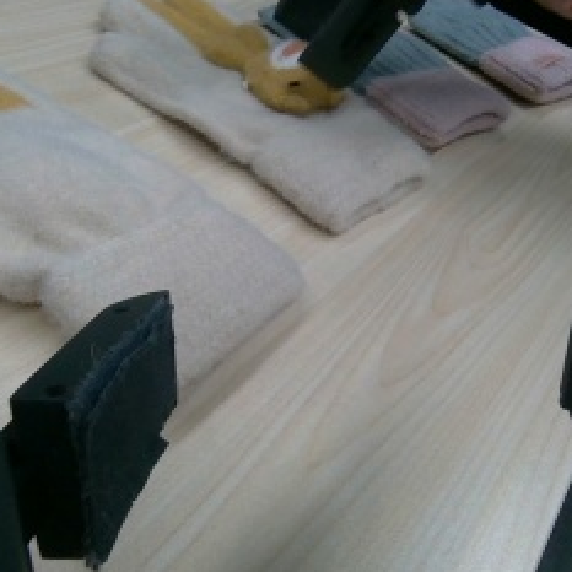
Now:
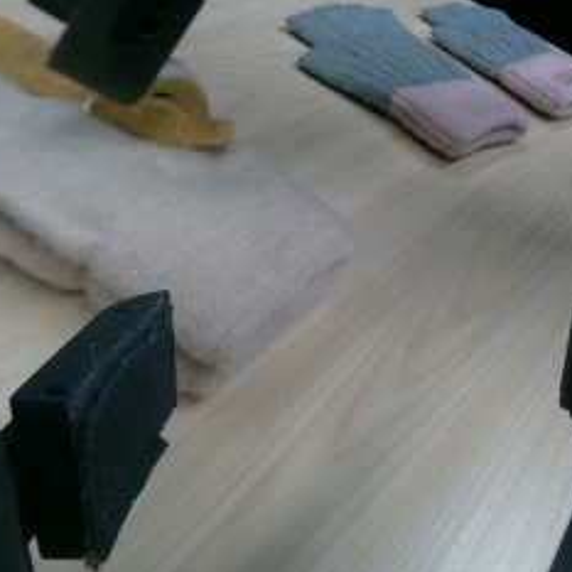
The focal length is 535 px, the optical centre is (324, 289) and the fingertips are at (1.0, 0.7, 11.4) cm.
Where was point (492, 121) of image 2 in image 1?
[470, 109]
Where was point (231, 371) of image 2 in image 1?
[201, 380]
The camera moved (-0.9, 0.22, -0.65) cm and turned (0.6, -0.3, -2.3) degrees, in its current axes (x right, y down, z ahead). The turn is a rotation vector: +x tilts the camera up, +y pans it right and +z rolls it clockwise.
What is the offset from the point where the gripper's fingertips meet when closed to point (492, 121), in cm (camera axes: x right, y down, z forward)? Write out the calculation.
Same point in image 1: (470, 109)
Lens distortion: small
Without the rotation = (470, 109) rotated by (-0.6, 0.3, 2.3) degrees = (479, 121)
Shift in x = 479 − 492 = -13 px
Pixels from centre = 479 − 324 = 155 px
Depth = (focal length × move right − pixels from centre × move ahead) ÷ shift = (535 × (-0.9) − 155 × (-0.65)) ÷ (-13) = (-481.5 − (-100.75)) ÷ (-13) = -380.75 ÷ (-13) = 29.3 cm
Right of the camera = (x − centre x) × depth ÷ focal length = (492 − 324) × 29.3 ÷ 535 = 9.2 cm
Down from the camera = (y − centre y) × depth ÷ focal length = (121 − 289) × 29.3 ÷ 535 = -9.2 cm
Offset = (right, down, depth) − fingertips = (9.2, -9.2, 29.3) − (1.0, 0.7, 11.4) = (8.2, -9.9, 17.9) cm
Between the fingers? no
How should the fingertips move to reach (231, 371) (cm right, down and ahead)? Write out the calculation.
Same point in image 1: (201, 380)
Lens distortion: small
Without the rotation = (201, 380) rotated by (-0.6, 0.3, 2.3) degrees = (200, 381)
Shift in x = 200 − 231 = -31 px
Pixels from centre = 200 − 324 = -124 px
Depth = (focal length × move right − pixels from centre × move ahead) ÷ shift = (535 × (-0.9) − (-124) × (-0.65)) ÷ (-31) = (-481.5 − 80.6) ÷ (-31) = -562.1 ÷ (-31) = 18.1 cm
Right of the camera = (x − centre x) × depth ÷ focal length = (231 − 324) × 18.1 ÷ 535 = -3.1 cm
Down from the camera = (y − centre y) × depth ÷ focal length = (371 − 289) × 18.1 ÷ 535 = 2.8 cm
Offset = (right, down, depth) − fingertips = (-3.1, 2.8, 18.1) − (1.0, 0.7, 11.4) = (-4.1, 2.1, 6.7) cm
Between the fingers? no
